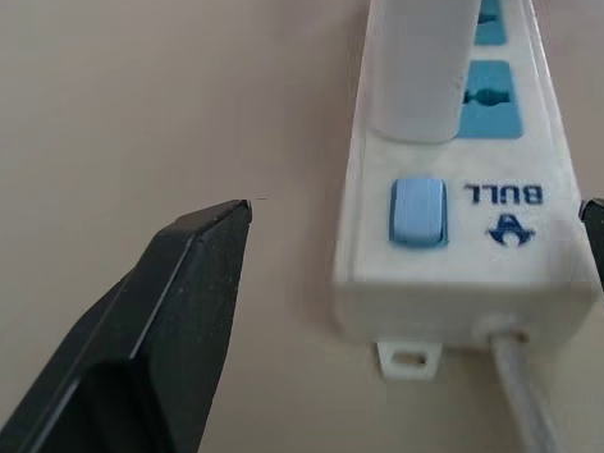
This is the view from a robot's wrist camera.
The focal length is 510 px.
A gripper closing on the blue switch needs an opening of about 1.2cm.
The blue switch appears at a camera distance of 10.8cm.
